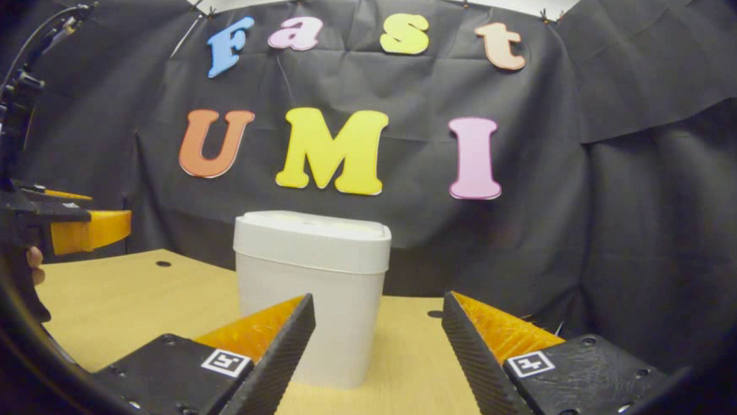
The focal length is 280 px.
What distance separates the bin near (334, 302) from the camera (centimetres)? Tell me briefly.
The distance from the camera to the bin near (334, 302) is 30.0 cm.
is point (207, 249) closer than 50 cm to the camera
no
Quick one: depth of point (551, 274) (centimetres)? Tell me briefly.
From the viewpoint of this photo, point (551, 274) is 75.3 cm away.
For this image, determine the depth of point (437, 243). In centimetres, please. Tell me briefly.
Along the camera's viewing axis, point (437, 243) is 80.6 cm out.
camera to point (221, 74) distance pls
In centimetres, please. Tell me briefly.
Point (221, 74) lies at roughly 87.8 cm from the camera.
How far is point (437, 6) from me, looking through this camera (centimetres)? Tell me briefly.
The z-distance from the camera to point (437, 6) is 82.2 cm.
